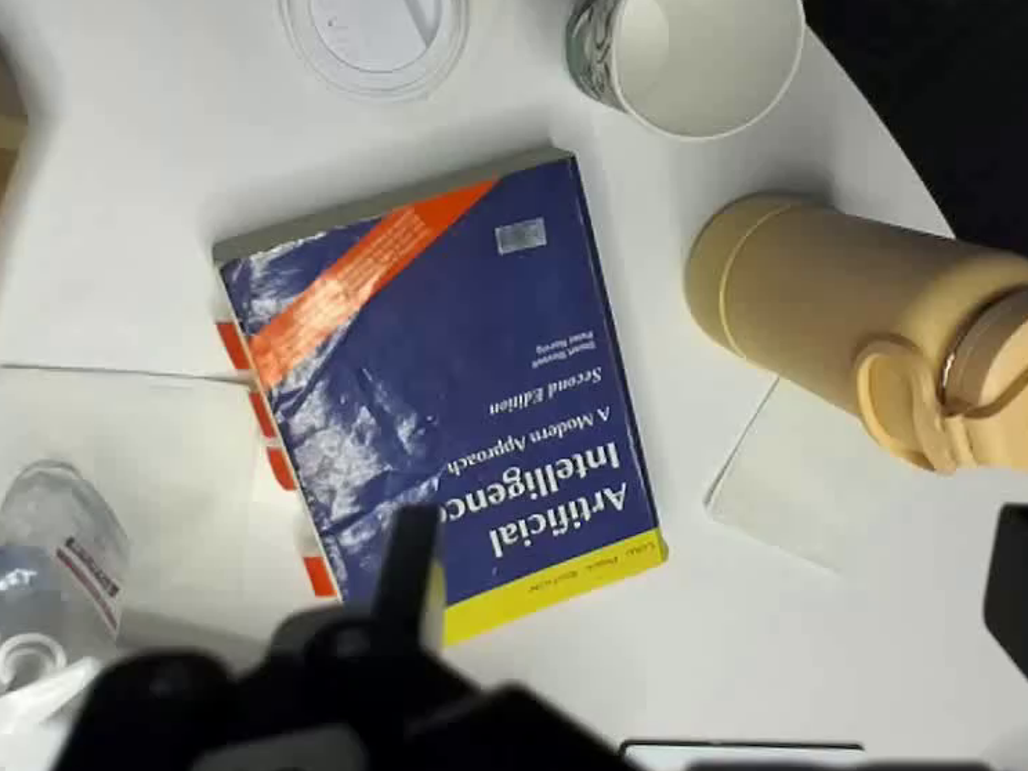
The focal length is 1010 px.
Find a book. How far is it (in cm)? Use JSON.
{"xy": [419, 297], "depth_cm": 50.3}
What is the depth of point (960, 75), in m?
1.53
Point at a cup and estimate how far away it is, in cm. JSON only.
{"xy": [683, 39], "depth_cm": 51.4}
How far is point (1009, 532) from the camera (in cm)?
15.2
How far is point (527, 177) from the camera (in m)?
0.50
